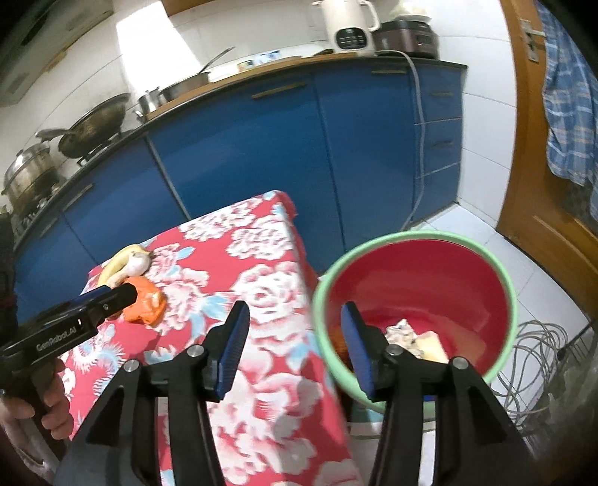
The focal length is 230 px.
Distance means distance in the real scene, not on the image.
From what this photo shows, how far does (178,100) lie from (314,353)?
57.3cm

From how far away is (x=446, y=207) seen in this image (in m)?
1.056

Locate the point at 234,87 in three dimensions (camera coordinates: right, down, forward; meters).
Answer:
(-0.159, -0.400, 0.457)

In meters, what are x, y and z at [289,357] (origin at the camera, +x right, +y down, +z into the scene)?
(-0.008, 0.103, 0.197)

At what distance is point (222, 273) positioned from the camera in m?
0.308

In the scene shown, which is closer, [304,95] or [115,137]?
[304,95]

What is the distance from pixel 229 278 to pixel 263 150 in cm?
42.2

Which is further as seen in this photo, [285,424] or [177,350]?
[177,350]

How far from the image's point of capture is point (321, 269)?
3.074 feet

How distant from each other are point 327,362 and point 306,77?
0.646 meters

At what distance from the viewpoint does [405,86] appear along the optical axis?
59.1cm

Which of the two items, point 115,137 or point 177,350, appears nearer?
point 177,350

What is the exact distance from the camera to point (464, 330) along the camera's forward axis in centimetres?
28.5

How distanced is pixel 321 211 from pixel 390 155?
33.3cm

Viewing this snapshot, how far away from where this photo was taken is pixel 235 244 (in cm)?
35.3

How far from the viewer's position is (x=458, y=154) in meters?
0.867

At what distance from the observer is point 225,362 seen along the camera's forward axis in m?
0.074

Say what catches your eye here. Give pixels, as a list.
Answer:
- kettle (349, 26)
- wok (93, 123)
